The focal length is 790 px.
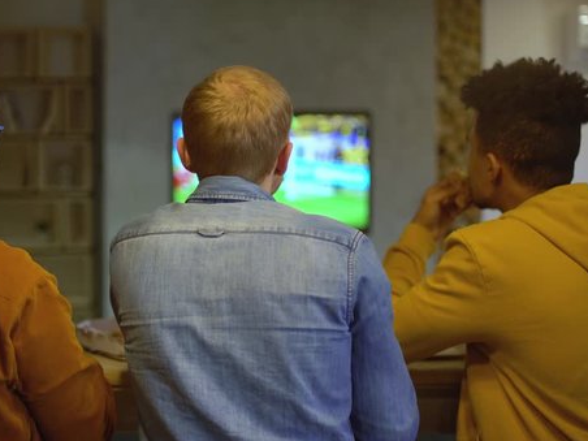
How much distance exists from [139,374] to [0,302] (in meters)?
0.20

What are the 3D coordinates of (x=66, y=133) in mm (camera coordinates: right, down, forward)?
(-1387, -533, 4745)

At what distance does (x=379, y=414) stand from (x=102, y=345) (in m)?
0.69

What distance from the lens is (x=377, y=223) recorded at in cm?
466

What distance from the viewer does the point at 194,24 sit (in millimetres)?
4526

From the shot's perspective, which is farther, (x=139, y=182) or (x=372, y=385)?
(x=139, y=182)

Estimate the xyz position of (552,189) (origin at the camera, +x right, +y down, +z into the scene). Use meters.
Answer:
(0.43, -0.05, 1.33)

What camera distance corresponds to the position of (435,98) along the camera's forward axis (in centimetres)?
471

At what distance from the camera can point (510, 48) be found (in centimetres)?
323

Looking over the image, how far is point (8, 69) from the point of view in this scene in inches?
189

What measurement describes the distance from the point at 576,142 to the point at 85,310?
384cm

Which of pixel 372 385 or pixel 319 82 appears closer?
pixel 372 385

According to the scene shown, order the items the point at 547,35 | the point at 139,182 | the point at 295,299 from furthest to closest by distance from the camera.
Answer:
the point at 139,182 → the point at 547,35 → the point at 295,299

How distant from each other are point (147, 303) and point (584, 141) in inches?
106

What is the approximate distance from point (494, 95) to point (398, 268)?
1.20ft

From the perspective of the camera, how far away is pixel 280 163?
1.09m

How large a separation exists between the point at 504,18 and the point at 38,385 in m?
2.73

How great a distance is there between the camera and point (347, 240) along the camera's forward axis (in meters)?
0.98

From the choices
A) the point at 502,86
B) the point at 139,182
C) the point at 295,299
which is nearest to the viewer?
the point at 295,299

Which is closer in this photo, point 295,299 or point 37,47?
point 295,299

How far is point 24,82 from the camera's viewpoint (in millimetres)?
4708

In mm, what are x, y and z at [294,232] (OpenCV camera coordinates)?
(1, 14, 967)

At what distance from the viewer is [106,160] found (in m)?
4.52
